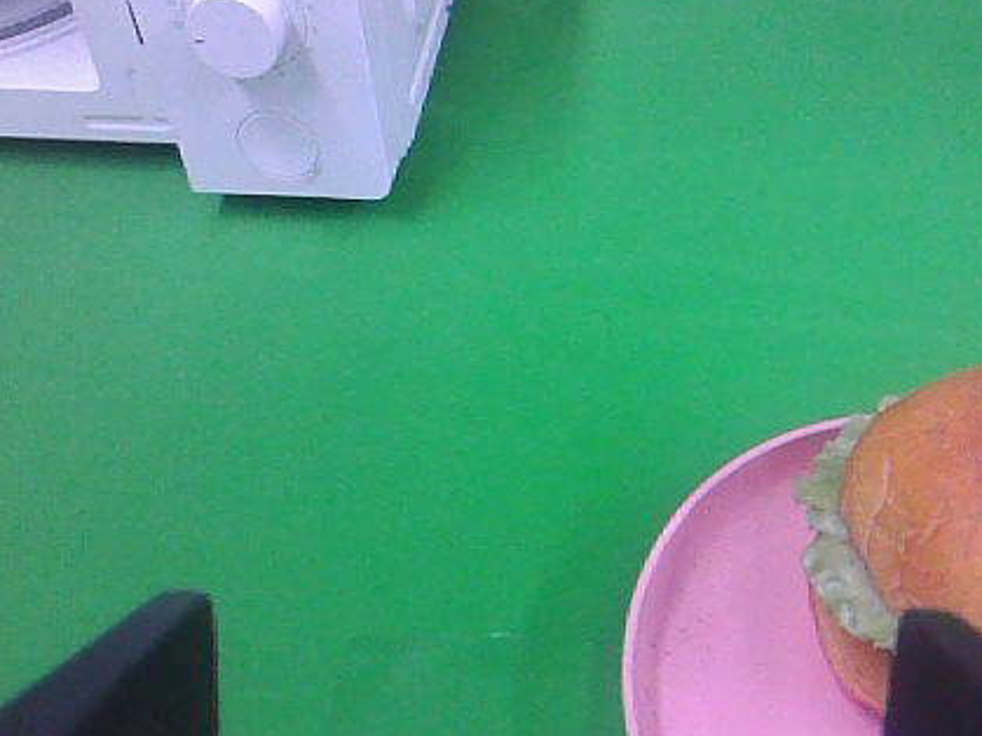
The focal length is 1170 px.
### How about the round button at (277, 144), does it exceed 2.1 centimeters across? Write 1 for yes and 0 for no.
1

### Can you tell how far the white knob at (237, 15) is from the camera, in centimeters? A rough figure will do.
44 centimeters.

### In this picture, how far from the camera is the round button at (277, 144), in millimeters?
500 millimeters, roughly.

